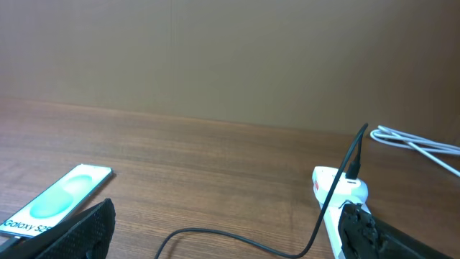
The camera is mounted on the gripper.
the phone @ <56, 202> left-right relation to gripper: left
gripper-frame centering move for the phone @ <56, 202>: left by 24 cm, down by 16 cm
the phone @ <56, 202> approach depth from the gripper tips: 18 cm
